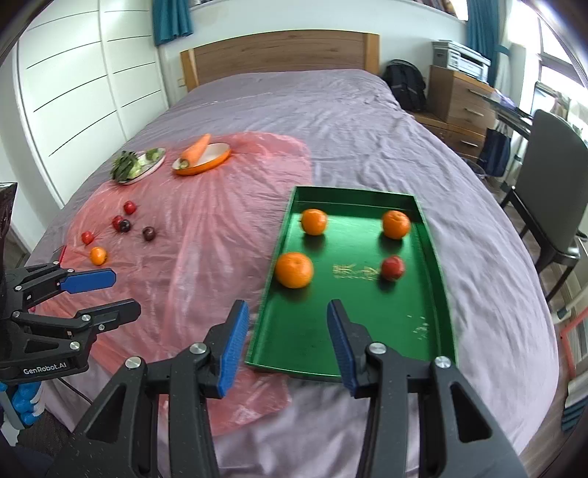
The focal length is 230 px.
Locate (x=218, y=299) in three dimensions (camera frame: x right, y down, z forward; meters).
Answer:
(-0.088, 0.068, 0.273)

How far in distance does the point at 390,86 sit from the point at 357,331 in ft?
5.69

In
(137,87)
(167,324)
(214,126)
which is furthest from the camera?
(137,87)

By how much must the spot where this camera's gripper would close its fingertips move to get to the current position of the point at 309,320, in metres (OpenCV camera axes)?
(0.024, 0.049, 0.121)

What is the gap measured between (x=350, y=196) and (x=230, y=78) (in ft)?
4.79

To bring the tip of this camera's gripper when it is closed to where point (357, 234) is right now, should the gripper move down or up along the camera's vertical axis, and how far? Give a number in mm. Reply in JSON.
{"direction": "up", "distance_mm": 55}

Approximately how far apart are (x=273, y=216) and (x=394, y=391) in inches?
13.30

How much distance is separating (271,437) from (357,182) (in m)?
0.44

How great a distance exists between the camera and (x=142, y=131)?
94.0 centimetres

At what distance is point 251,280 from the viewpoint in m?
0.29

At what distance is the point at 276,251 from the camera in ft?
0.94

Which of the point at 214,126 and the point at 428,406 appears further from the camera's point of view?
the point at 214,126

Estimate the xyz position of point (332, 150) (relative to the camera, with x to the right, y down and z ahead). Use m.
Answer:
(0.116, -0.248, 0.540)

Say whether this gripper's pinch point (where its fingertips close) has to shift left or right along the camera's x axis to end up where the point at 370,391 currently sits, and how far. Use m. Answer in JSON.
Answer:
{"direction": "right", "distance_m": 0.028}

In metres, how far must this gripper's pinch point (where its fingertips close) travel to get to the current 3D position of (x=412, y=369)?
0.08

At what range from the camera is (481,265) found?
0.847 feet

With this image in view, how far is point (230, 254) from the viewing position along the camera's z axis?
0.32 metres

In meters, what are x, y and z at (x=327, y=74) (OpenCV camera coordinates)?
(0.252, -1.090, 1.112)

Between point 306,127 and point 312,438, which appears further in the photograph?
point 306,127

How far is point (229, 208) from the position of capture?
1.257 feet

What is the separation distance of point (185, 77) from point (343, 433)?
221.4 centimetres

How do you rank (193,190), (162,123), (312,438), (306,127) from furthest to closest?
(162,123), (306,127), (193,190), (312,438)

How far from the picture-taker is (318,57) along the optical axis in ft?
4.00

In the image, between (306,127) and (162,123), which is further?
(162,123)

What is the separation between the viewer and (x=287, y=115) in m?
0.77

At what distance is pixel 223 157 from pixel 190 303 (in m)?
0.41

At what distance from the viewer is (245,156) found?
0.53m
